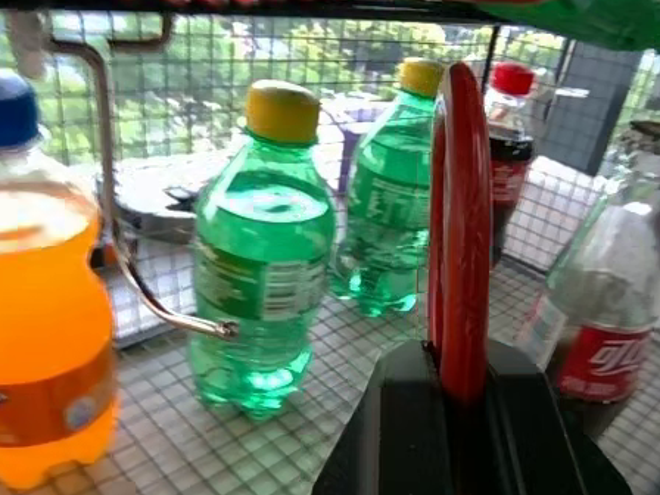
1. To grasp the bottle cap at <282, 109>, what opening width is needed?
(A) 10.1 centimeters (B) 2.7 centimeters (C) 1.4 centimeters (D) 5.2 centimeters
(B) 2.7 centimeters
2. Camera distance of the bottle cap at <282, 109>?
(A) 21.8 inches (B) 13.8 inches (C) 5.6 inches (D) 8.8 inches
(D) 8.8 inches
